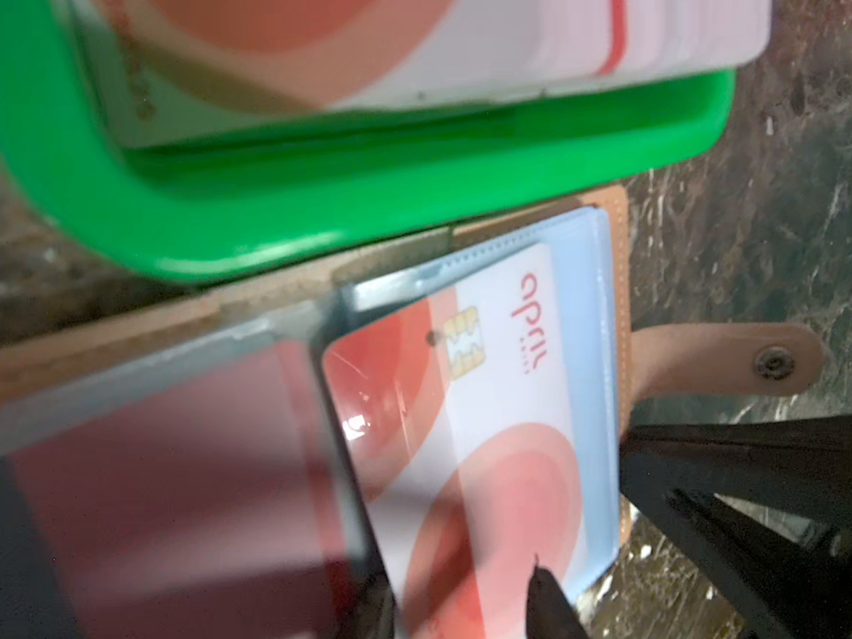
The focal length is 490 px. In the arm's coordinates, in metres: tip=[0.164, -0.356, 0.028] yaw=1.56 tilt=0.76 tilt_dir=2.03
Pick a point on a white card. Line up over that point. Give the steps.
White card: at (497, 439)
Where the gripper would land: (440, 583)
Offset right in the picture ≈ 0.014 m
Offset up in the picture ≈ 0.025 m
Picture right, in the arm's axes = (cos(yaw), sin(yaw)) = (cos(1.56), sin(1.56)) = (0.011, 1.000)
Picture up, in the arm's axes = (-sin(yaw), cos(yaw)) = (-1.000, 0.011)
Move = offset right × picture right + offset up × picture up = 0.014 × (0.011, 1.000) + 0.025 × (-1.000, 0.011) = (-0.025, 0.014) m
Goal = tip + move = (0.164, -0.356) + (-0.025, 0.014) = (0.139, -0.342) m
Length of the move = √((-0.025)² + 0.014²) = 0.029 m
Lined up to begin with (within 0.02 m)? 0.029 ≥ 0.02, so no
